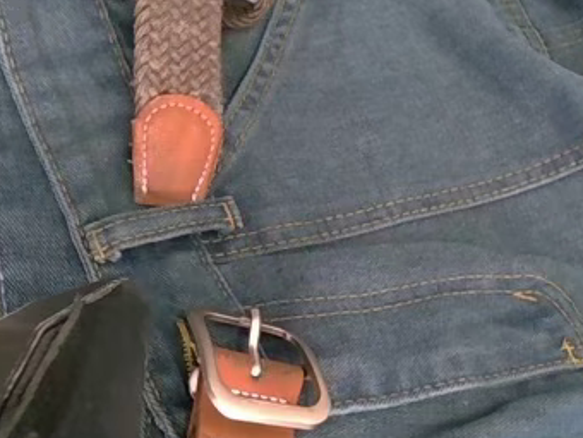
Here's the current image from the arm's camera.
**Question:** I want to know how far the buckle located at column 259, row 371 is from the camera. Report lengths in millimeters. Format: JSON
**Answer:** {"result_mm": 182}

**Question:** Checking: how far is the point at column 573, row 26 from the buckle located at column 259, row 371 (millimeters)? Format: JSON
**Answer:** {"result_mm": 263}

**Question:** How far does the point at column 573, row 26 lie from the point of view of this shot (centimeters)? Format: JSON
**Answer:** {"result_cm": 34.2}

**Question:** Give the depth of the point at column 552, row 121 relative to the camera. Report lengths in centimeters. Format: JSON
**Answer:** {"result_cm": 29.9}

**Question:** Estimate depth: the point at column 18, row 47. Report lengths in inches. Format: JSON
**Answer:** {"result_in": 8.7}

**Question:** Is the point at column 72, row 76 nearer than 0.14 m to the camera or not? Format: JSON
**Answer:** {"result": false}

